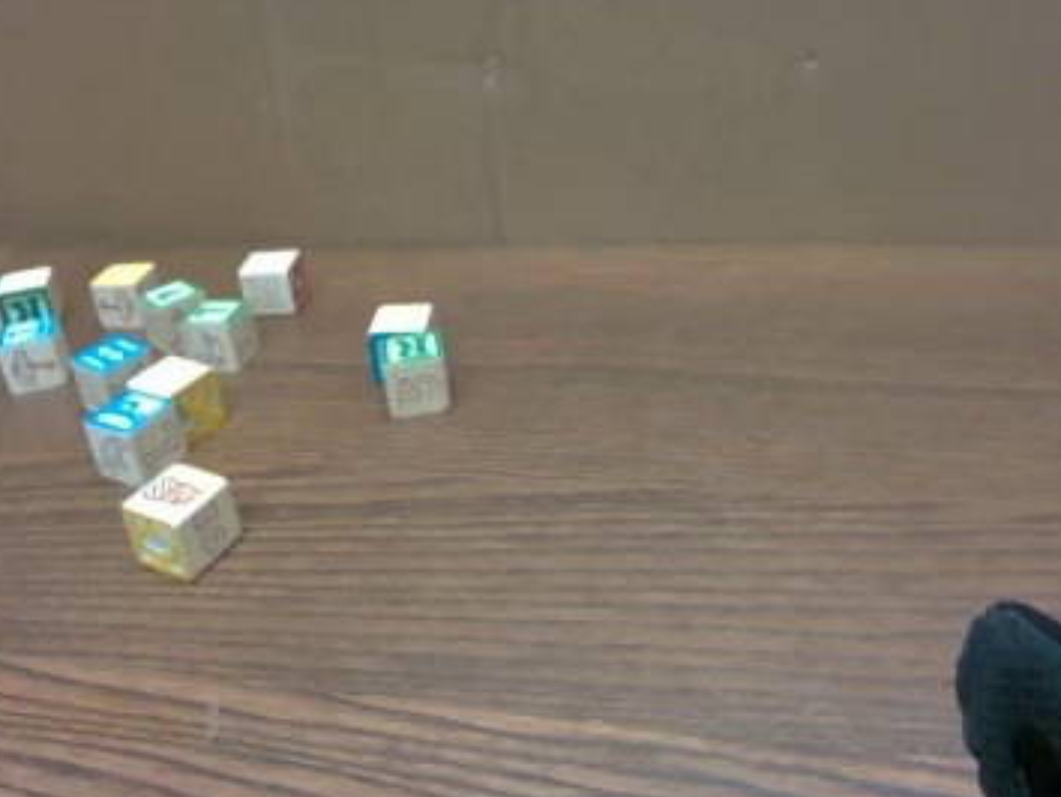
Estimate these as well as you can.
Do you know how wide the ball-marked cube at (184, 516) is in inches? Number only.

1.7

